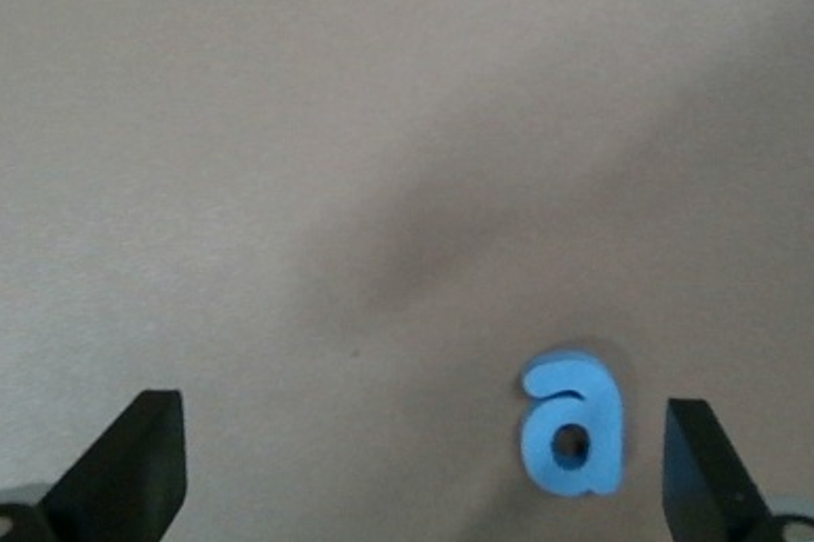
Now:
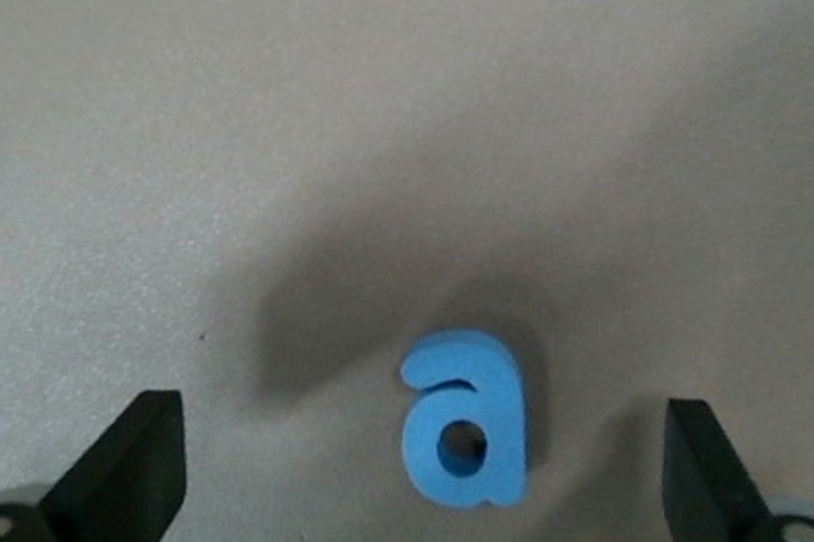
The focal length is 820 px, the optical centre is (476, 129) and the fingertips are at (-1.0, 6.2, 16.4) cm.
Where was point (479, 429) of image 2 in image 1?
[584, 431]
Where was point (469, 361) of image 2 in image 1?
[577, 375]
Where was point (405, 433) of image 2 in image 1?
[525, 434]
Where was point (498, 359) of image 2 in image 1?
[601, 373]
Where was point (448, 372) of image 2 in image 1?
[561, 384]
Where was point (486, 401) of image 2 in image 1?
[590, 408]
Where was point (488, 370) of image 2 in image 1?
[592, 382]
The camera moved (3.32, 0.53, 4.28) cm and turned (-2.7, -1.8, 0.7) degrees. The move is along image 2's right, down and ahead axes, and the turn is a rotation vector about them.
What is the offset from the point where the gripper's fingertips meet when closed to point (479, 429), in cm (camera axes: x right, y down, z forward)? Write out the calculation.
Same point in image 1: (584, 431)
Lens distortion: small
With the camera's turn undone = (584, 431) rotated by (2.7, 1.8, -0.7) degrees = (612, 388)
Disparity in x = 612 − 479 = 133 px
Pixels from centre = 612 − 476 = 136 px
Depth = (focal length × move right − pixels from centre × move ahead) / disparity = (820 × 3.32 − 136 × 4.28) / 133 = (2722.4 − 582.08) / 133 = 2140.32 / 133 = 16.1 cm
Right of the camera = (x − centre x) × depth / focal length = (479 − 476) × 16.1 / 820 = 0.1 cm
Down from the camera = (y − centre y) × depth / focal length = (429 − 129) × 16.1 / 820 = 5.9 cm
Offset = (right, down, depth) − fingertips = (0.1, 5.9, 16.1) − (-1.0, 6.2, 16.4) = (1.1, -0.3, -0.3) cm
Between the fingers? yes
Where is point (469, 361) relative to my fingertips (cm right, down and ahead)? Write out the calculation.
Same point in image 1: (577, 375)
Lens distortion: small
With the camera's turn undone = (577, 375) rotated by (2.7, 1.8, -0.7) degrees = (605, 333)
Disparity in x = 605 − 469 = 136 px
Pixels from centre = 605 − 476 = 129 px
Depth = (focal length × move right − pixels from centre × move ahead) / disparity = (820 × 3.32 − 129 × 4.28) / 136 = (2722.4 − 552.12) / 136 = 2170.28 / 136 = 16.0 cm
Right of the camera = (x − centre x) × depth / focal length = (469 − 476) × 16.0 / 820 = -0.1 cm
Down from the camera = (y − centre y) × depth / focal length = (361 − 129) × 16.0 / 820 = 4.5 cm
Offset = (right, down, depth) − fingertips = (-0.1, 4.5, 16.0) − (-1.0, 6.2, 16.4) = (0.9, -1.7, -0.4) cm
Between the fingers? maybe
